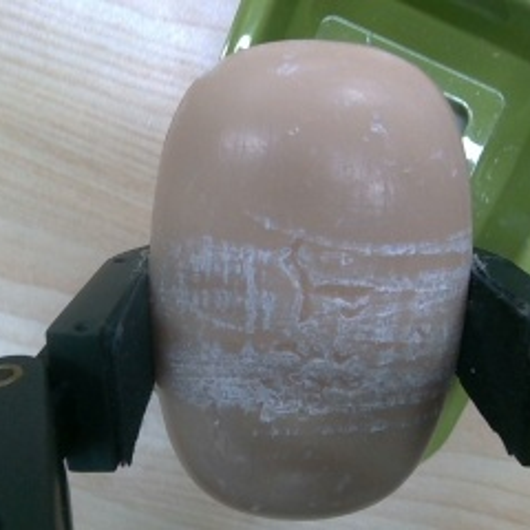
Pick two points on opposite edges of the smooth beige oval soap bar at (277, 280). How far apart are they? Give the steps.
Physical size ≈ 5.1 cm
Edges: (151, 280), (467, 280)
Apparent size = 467 - 151 = 316 px
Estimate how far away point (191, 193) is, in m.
0.068
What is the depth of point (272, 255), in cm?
6.7
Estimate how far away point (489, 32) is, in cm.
11.8
